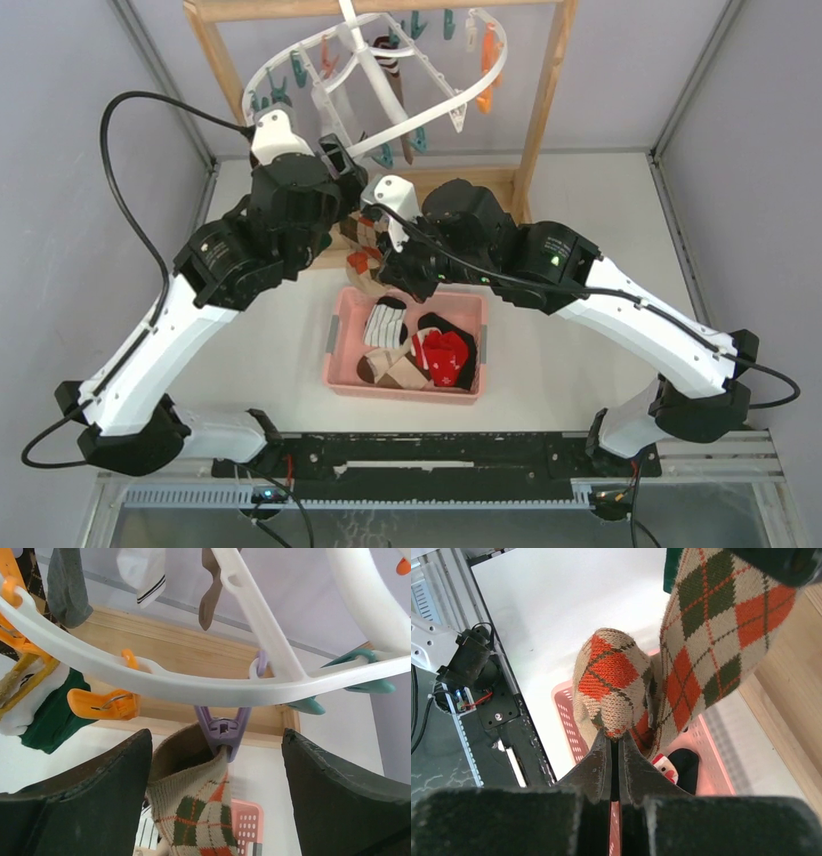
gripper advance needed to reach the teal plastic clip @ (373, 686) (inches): 0.6
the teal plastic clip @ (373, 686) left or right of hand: right
